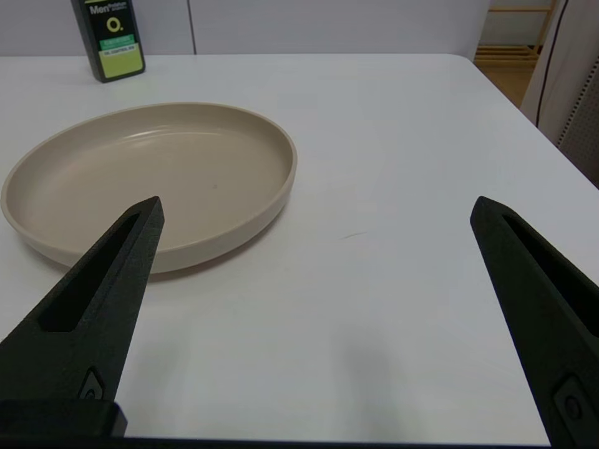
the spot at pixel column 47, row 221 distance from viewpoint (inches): 10.9
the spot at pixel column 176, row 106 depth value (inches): 14.7
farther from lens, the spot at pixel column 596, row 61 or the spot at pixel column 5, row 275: spot at pixel column 596, row 61
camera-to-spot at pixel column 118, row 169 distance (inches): 13.1
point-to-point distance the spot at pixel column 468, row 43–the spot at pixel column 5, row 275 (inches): 25.5
